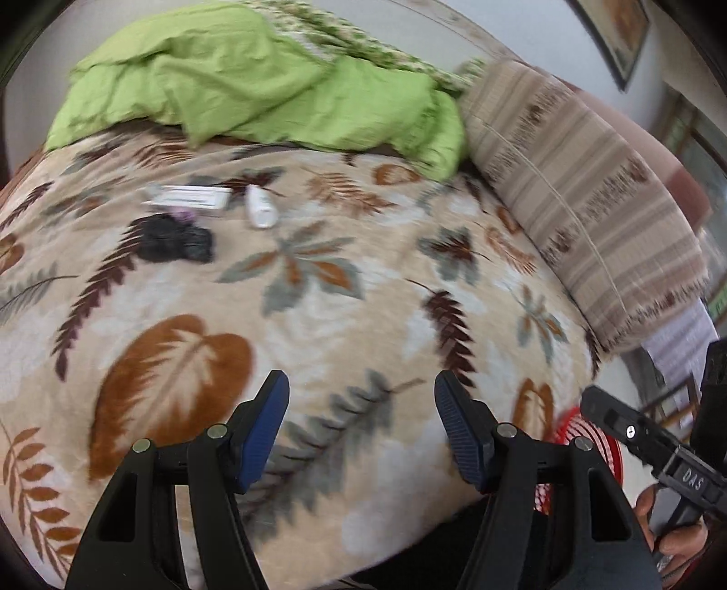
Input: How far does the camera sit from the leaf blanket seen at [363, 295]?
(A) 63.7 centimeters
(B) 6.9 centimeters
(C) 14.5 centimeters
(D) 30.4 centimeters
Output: D
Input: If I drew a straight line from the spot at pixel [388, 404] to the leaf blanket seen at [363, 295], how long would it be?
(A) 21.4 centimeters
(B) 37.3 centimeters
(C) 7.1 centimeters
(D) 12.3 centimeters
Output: D
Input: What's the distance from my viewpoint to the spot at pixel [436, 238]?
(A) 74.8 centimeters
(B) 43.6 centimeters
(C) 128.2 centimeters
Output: B
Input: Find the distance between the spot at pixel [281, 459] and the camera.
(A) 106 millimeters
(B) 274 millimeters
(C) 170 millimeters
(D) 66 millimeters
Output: C
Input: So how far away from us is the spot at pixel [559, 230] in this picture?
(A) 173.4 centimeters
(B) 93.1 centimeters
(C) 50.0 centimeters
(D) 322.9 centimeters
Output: C
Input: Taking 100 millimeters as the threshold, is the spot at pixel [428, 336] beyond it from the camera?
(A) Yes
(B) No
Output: A
